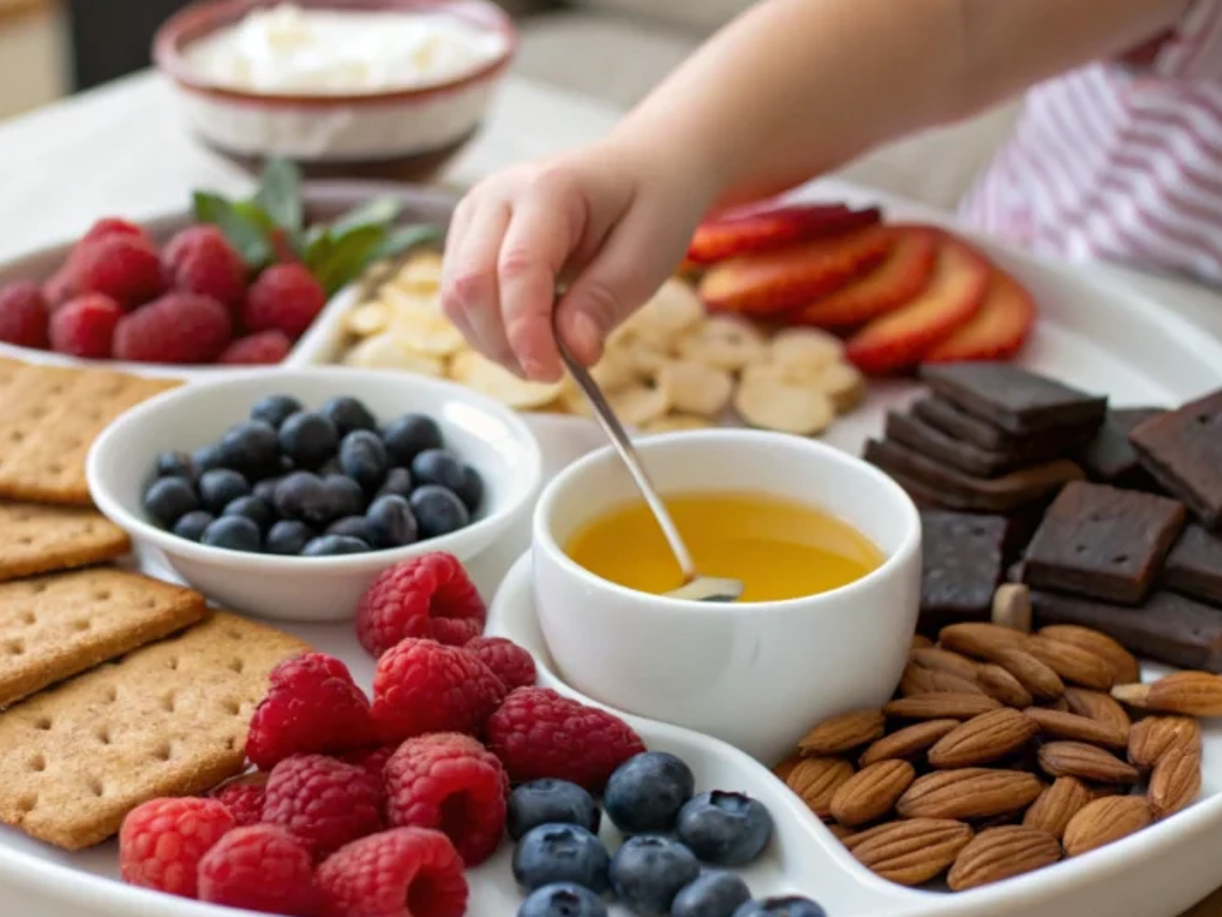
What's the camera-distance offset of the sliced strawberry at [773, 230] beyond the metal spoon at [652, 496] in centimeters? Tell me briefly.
Around 12.9 centimeters deeper.
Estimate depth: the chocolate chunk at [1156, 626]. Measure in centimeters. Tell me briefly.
Depth: 54.7 centimeters.
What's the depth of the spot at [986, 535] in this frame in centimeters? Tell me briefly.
About 57.1 centimeters.
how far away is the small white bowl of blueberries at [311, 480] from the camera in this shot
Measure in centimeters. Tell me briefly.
57.4 centimeters.
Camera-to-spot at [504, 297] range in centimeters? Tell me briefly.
The camera is 57.8 centimeters from the spot at [504, 297].
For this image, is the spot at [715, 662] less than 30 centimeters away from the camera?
no
